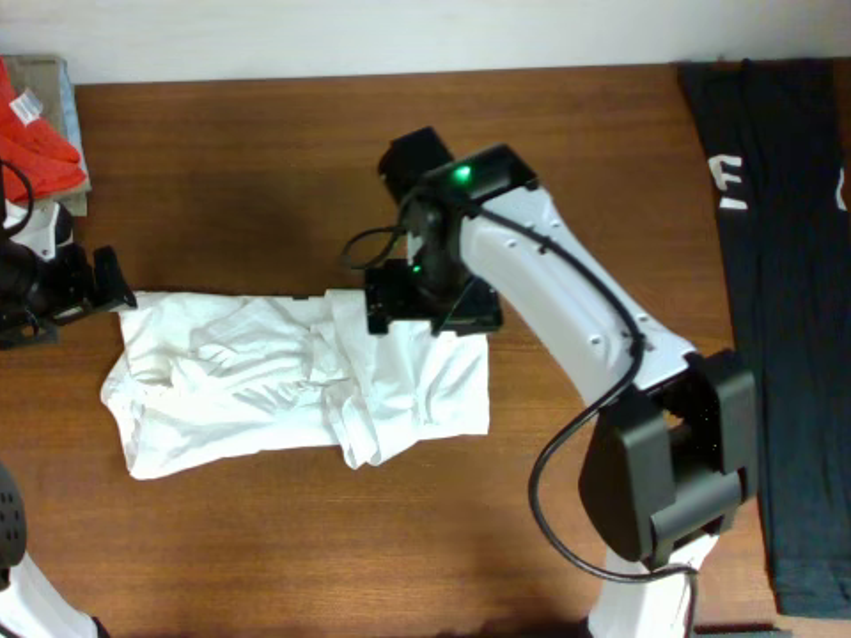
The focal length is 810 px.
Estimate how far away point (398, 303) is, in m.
0.75
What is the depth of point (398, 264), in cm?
77.1
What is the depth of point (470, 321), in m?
0.76
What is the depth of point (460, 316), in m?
0.75
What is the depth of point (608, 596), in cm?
63.9
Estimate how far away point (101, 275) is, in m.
0.77
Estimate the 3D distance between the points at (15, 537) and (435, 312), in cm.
41.0
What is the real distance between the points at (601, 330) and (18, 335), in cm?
56.1
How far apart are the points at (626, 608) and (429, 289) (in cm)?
30.1
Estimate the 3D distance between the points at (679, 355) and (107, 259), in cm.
52.3
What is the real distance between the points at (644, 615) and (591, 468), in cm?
16.0
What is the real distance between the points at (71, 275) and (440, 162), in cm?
35.5
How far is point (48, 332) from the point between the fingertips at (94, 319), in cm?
5.0
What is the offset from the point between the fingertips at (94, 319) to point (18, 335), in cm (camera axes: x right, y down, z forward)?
-6.0, 1.6, -5.4
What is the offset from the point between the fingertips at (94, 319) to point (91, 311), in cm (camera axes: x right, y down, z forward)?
2.3, -0.8, -9.4
